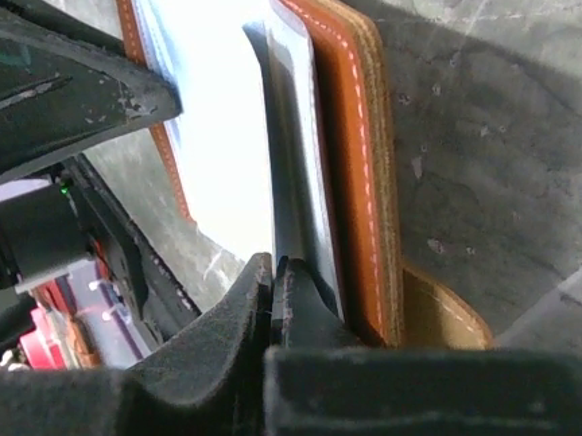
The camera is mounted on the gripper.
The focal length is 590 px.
Q1. Let me know whether point column 43, row 257 is farther from the camera than 100 cm. Write 1 for yes and 0 for no.
A1. 0

Q2. Give me the range from the camera to point column 302, row 246.
A2. 14.2 cm

Q3. How distant is point column 302, row 246 from point column 557, row 50?
A3. 7.4 cm

Q4. Depth reading at point column 55, row 58?
A4. 18.6 cm

Q5. Compute the norm of the vector from point column 210, row 178 to point column 55, row 58.
A5. 6.2 cm

